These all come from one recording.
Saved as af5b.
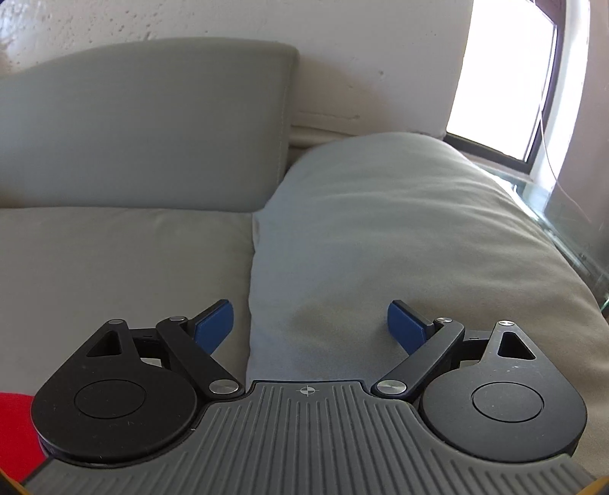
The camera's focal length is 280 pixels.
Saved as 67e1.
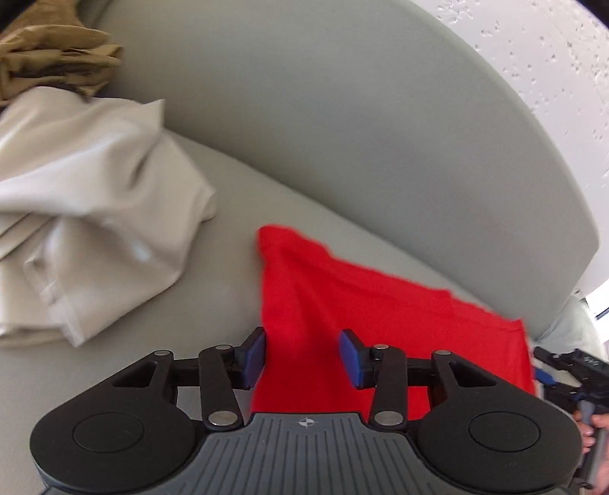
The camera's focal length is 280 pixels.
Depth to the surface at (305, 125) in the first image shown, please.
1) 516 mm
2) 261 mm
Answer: 1
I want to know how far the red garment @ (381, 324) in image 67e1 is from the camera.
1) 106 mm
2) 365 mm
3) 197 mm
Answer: 3
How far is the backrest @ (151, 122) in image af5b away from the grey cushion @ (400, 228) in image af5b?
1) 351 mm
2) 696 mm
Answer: 1
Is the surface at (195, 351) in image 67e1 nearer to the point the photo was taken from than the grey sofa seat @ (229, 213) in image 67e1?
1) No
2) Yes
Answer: 2
